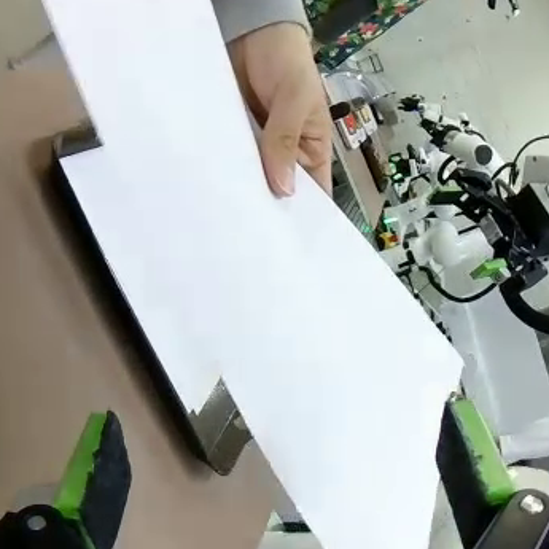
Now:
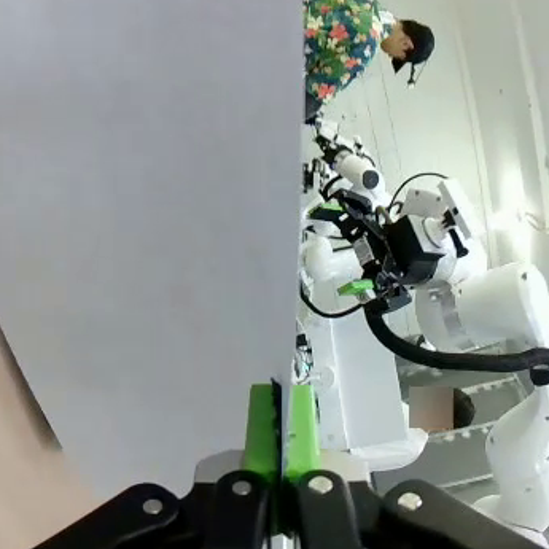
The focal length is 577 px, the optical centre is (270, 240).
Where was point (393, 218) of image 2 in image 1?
[515, 190]
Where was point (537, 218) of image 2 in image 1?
out of view
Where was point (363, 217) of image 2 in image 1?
[484, 193]
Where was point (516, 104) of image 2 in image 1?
out of view
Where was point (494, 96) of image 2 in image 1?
out of view
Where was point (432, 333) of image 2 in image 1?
out of view
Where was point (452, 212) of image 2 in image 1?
out of view
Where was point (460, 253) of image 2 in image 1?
out of view
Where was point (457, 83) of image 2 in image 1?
out of view
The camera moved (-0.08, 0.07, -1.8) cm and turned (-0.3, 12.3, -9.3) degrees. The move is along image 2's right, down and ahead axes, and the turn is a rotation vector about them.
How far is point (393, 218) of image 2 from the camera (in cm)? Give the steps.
Same point in image 1: (515, 190)
Lens distortion: too large to triangulate
Depth by eye ~ 67.5 cm
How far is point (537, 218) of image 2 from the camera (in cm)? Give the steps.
Same point in image 1: out of view, so can't triangulate
Depth by eye ~ 407.8 cm
